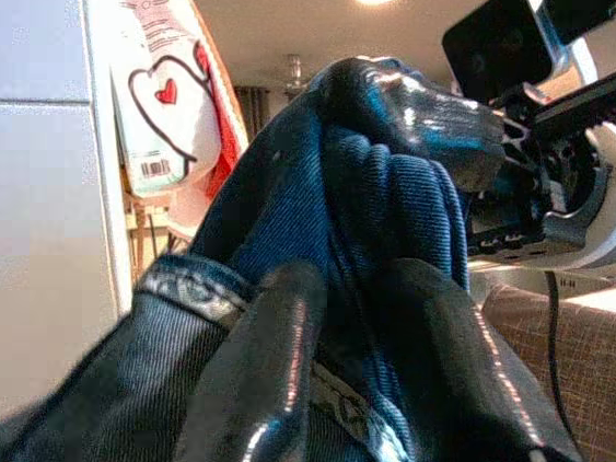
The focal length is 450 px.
**what depth is pixel x=359, y=230 at
Give it in inches. Answer in JSON.**
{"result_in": 4.3}

**what depth is pixel x=2, y=58 at
Give it in inches. Answer in JSON.**
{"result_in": 11.0}

**Where in the image can you see the denim? Answer in JSON.**
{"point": [387, 194]}

